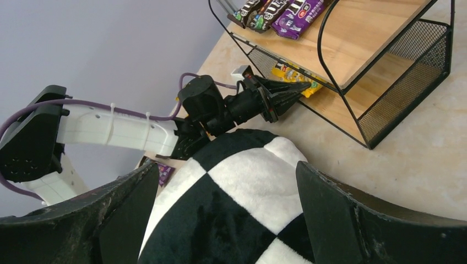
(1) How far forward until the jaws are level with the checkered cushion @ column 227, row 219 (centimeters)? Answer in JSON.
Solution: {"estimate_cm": 1.8}
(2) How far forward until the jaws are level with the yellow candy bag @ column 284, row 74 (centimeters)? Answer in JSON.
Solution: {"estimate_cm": 33.3}
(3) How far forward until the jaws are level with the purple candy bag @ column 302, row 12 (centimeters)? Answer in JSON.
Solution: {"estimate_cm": 25.9}
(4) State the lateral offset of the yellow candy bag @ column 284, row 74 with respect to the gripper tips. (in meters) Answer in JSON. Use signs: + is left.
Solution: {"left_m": -0.111}
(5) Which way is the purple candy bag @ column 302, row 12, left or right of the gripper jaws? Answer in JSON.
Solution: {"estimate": "right"}
